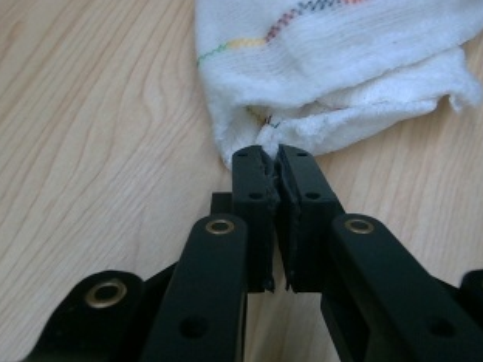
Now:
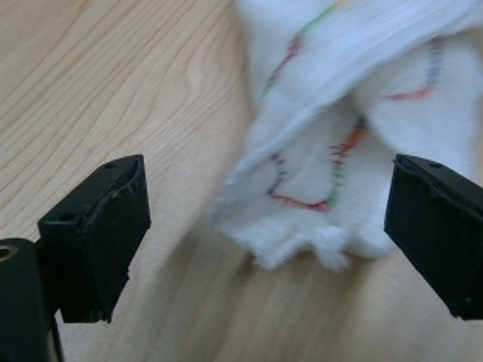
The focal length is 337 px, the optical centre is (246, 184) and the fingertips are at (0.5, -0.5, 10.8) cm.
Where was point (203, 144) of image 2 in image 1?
[178, 176]
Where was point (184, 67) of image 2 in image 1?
[140, 90]
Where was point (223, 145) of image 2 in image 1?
[201, 173]
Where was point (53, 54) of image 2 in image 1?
out of view
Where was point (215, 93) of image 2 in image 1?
[181, 114]
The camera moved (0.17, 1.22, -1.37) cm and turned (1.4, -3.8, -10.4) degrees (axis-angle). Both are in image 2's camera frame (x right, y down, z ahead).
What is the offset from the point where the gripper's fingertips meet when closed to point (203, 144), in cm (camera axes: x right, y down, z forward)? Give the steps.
In image 1: (178, 176)
Lens distortion: small
Without the rotation = (178, 176) rotated by (-1.4, 3.8, 10.4) degrees = (203, 174)
Disparity in y = 174 - 144 = 30 px
Pixels from centre = 174 - 184 = -10 px
Depth = (focal length * move down - pixels from centre * move ahead) / disparity = (337 * 1.22 - (-10) * (-1.37)) / 30 = (411.14 - 13.7) / 30 = 397.44 / 30 = 13.2 cm
Right of the camera = (x - centre x) * depth / focal length = (203 - 246) * 13.2 / 337 = -1.7 cm
Down from the camera = (y - centre y) * depth / focal length = (144 - 184) * 13.2 / 337 = -1.6 cm
Offset = (right, down, depth) - fingertips = (-1.7, -1.6, 13.2) - (0.5, -0.5, 10.8) = (-2.2, -1.1, 2.4) cm
Between the fingers? no
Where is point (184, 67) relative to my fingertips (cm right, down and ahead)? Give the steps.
In image 1: (140, 90)
Lens distortion: small
Without the rotation = (140, 90) rotated by (-1.4, 3.8, 10.4) degrees = (182, 85)
Disparity in y = 85 - 67 = 18 px
Pixels from centre = 85 - 184 = -99 px
Depth = (focal length * move down - pixels from centre * move ahead) / disparity = (337 * 1.22 - (-99) * (-1.37)) / 18 = (411.14 - 135.63) / 18 = 275.51 / 18 = 15.3 cm
Right of the camera = (x - centre x) * depth / focal length = (184 - 246) * 15.3 / 337 = -2.8 cm
Down from the camera = (y - centre y) * depth / focal length = (67 - 184) * 15.3 / 337 = -5.3 cm
Offset = (right, down, depth) - fingertips = (-2.8, -5.3, 15.3) - (0.5, -0.5, 10.8) = (-3.3, -4.8, 4.5) cm
Between the fingers? no
